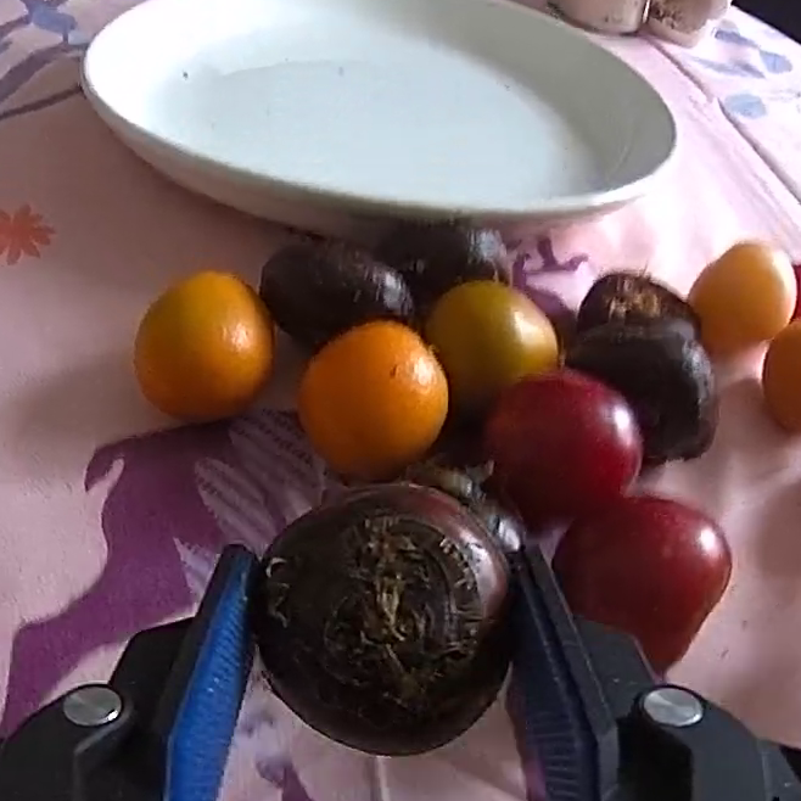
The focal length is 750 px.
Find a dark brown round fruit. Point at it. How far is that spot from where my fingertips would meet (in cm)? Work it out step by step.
Where the fingertips would meet: at (378, 577), depth ≈ 13.1 cm
Dark brown round fruit: at (387, 628), depth ≈ 9.9 cm
Ahead = object depth − fingertip depth = 9.9 − 13.1 = -3.2 cm
Right of the fingertips ≈ 0.1 cm
Down from the fingertips ≈ -0.1 cm
Total distance = √(ahead² + right² + down²) = √((-3.2)² + 0.1² + (-0.1)²) = 3.2 cm
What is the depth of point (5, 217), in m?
0.245
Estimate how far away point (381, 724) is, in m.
0.098
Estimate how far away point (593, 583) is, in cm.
14.4
